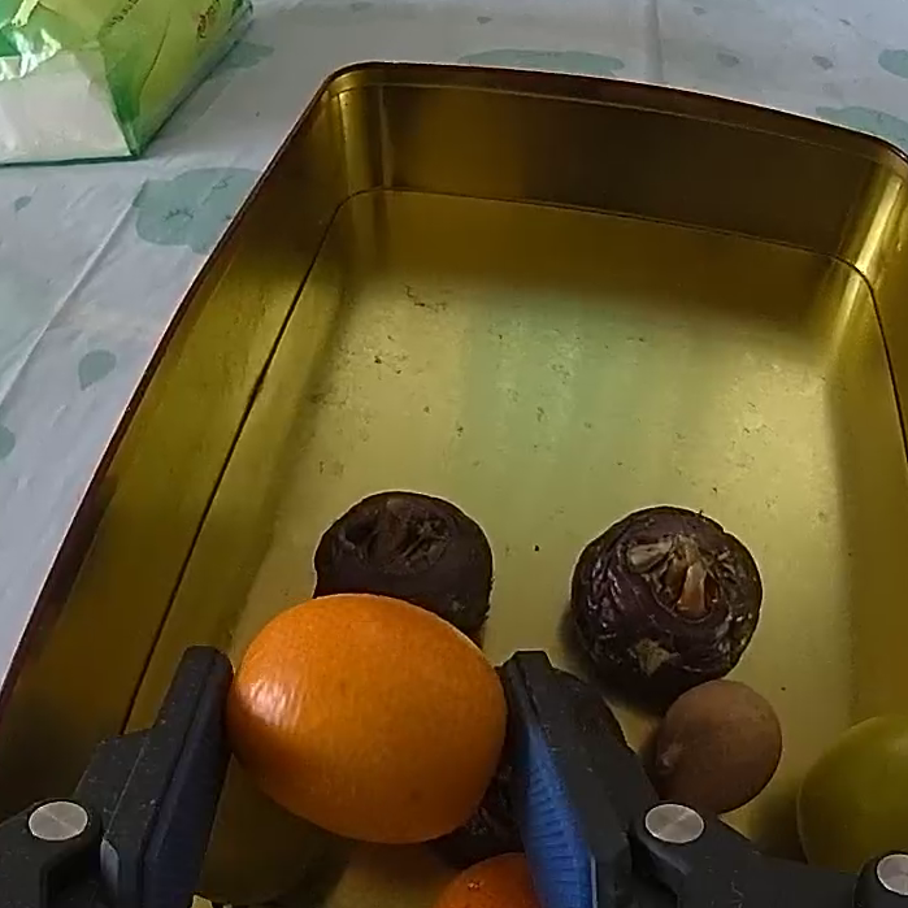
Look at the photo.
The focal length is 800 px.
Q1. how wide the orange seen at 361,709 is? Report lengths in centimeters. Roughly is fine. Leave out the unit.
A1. 4

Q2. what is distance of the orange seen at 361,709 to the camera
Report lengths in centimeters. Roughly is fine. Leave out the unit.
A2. 10

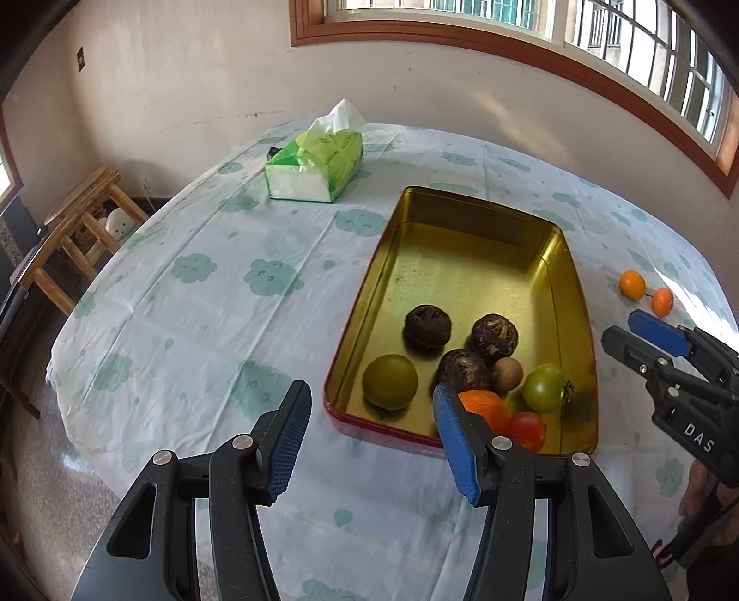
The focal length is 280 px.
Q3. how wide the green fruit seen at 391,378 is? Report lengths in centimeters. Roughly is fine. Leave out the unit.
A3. 4

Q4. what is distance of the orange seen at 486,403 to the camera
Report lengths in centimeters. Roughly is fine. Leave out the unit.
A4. 15

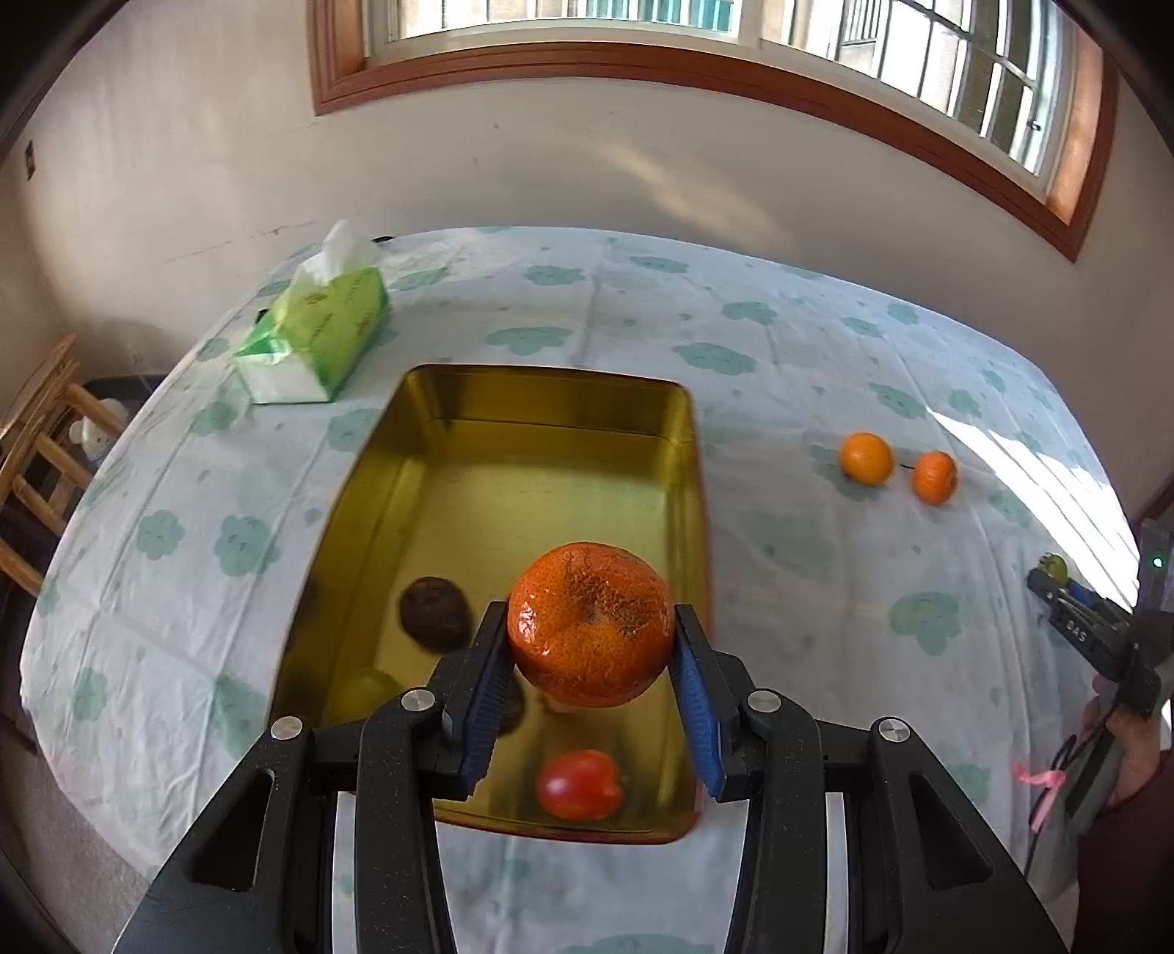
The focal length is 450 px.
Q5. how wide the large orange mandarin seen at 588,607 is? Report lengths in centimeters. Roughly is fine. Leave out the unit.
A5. 4

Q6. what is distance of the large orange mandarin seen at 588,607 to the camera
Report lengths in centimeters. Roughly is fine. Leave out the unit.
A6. 10

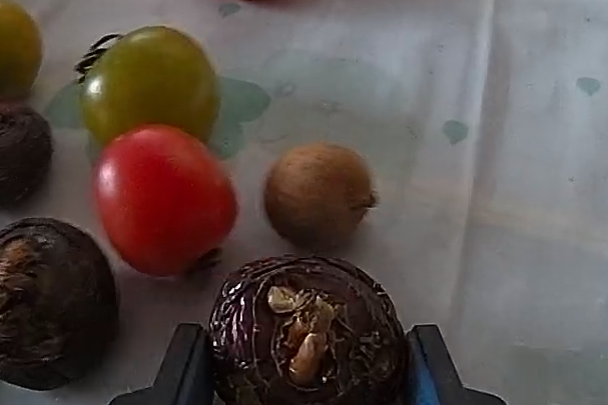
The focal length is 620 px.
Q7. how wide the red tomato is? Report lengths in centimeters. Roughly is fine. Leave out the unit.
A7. 3

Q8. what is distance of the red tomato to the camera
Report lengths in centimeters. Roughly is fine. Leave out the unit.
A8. 13

